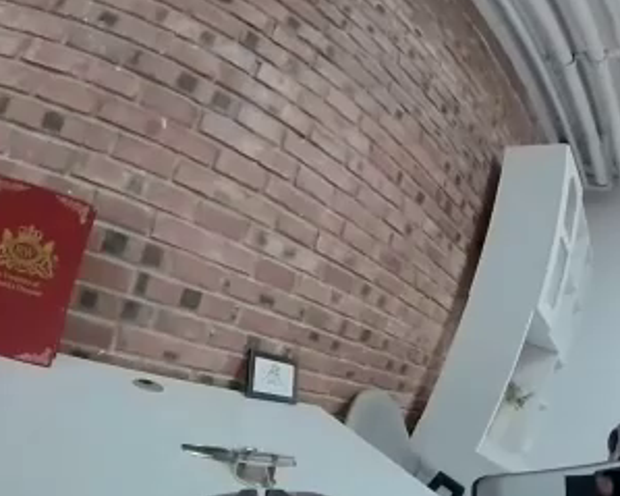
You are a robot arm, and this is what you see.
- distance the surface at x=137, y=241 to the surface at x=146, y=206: 7 cm
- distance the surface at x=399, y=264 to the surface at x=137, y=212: 74 cm
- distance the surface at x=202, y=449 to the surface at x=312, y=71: 83 cm
